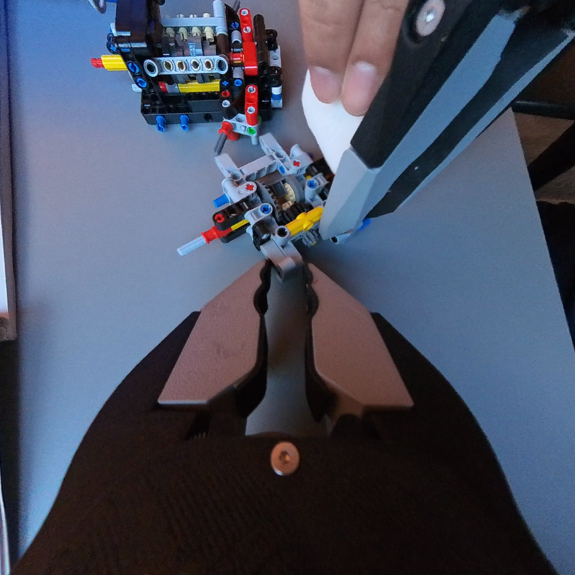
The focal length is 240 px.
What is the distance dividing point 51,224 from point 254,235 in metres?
0.126

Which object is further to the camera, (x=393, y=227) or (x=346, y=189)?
(x=393, y=227)

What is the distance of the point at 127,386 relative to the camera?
2.66 inches

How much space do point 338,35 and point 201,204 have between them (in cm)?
11.4

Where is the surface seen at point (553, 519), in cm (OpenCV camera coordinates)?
(14.5, 12.7, 13.3)

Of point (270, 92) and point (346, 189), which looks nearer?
point (346, 189)

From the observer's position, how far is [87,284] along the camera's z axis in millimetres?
143

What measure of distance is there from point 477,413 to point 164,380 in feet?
0.561

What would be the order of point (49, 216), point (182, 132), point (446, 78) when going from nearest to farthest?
point (446, 78) → point (49, 216) → point (182, 132)

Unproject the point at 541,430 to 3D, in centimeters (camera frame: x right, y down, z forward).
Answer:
(15.0, 8.4, 14.3)

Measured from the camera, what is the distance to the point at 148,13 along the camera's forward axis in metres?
0.131

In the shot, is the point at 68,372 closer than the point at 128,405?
No

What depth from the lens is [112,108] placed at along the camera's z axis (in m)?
0.172

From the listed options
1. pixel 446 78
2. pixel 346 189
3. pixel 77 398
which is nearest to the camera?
pixel 446 78

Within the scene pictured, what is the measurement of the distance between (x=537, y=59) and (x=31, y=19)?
31.9 cm

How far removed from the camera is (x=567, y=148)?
0.334 metres

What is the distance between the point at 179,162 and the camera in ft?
0.545

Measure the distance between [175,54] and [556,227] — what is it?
0.376 metres

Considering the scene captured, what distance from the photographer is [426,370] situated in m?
0.073

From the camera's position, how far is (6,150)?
15.6cm

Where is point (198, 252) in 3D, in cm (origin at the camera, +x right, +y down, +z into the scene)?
(-5.6, -2.2, 15.3)

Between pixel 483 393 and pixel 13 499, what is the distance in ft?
0.834

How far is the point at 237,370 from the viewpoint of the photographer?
7.2 centimetres
